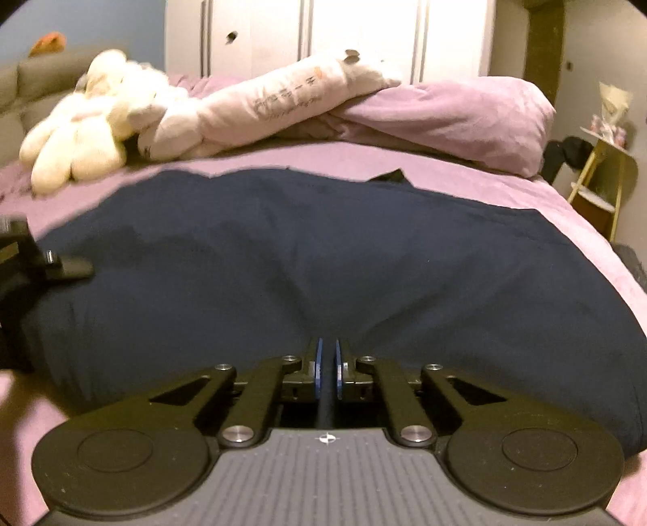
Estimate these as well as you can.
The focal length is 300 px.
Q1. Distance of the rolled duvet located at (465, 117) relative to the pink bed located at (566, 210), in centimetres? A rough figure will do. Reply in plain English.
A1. Around 30 centimeters.

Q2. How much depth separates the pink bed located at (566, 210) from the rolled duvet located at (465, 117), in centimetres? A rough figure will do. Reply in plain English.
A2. Close to 7 centimeters.

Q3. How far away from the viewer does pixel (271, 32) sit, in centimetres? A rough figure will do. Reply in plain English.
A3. The depth is 163 centimeters.

